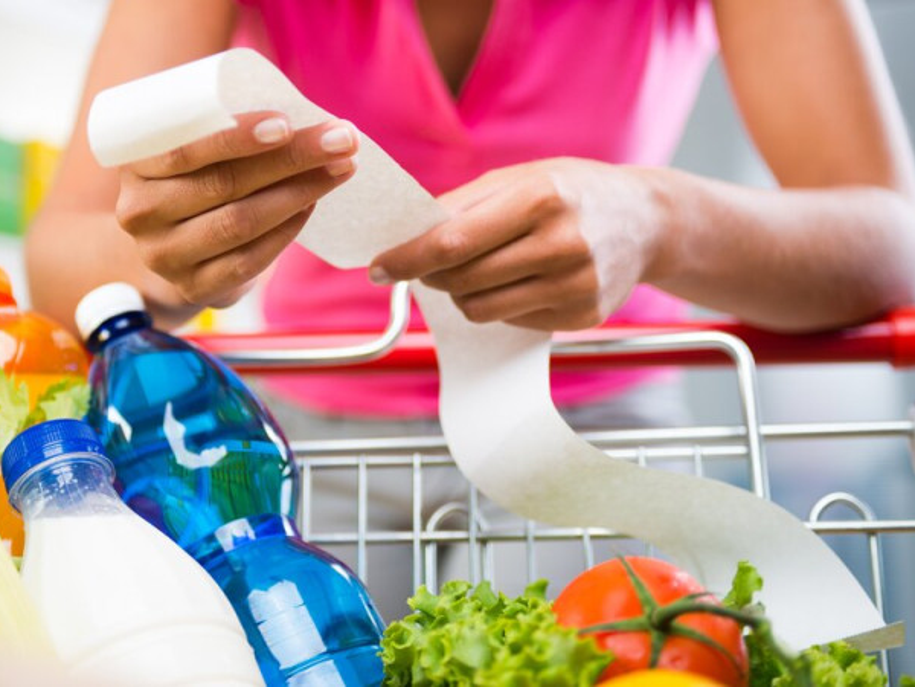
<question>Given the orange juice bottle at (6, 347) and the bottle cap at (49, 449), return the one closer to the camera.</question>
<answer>The bottle cap.</answer>
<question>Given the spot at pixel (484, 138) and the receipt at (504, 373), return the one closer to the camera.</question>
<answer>The receipt at (504, 373).</answer>
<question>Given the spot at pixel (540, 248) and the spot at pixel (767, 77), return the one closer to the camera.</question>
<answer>The spot at pixel (540, 248).</answer>
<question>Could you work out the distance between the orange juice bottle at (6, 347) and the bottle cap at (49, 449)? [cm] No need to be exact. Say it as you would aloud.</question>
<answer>Twenty centimetres.</answer>
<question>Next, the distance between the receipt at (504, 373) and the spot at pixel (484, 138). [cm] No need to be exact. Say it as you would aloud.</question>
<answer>Thirty-two centimetres.</answer>
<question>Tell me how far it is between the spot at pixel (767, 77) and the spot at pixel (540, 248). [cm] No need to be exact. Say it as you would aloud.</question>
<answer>Thirty-seven centimetres.</answer>
